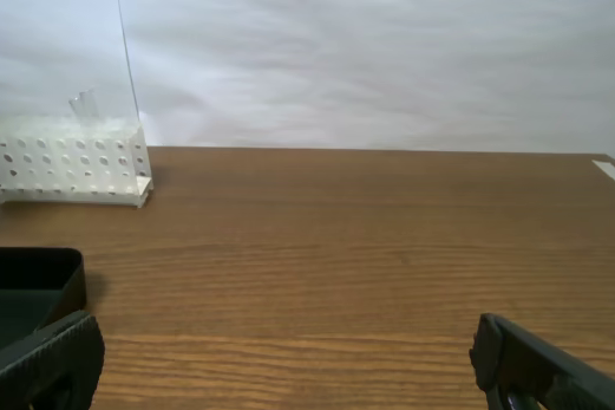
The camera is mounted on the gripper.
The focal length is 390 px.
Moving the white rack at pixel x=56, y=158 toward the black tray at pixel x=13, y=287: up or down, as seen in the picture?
down
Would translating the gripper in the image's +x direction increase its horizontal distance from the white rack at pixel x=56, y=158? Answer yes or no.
yes
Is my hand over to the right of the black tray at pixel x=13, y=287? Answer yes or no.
yes
